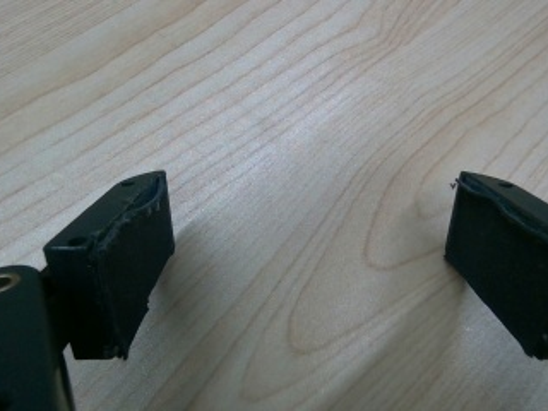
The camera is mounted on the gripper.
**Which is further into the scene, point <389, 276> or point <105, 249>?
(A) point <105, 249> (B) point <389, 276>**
(B)

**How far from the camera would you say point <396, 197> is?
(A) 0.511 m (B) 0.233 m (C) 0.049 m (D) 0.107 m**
(D)

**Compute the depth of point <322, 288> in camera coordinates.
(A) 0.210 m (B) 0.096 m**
(B)

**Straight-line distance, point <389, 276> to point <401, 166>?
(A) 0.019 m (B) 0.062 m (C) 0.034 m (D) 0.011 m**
(C)

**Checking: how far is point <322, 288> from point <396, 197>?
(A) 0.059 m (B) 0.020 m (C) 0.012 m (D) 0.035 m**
(D)

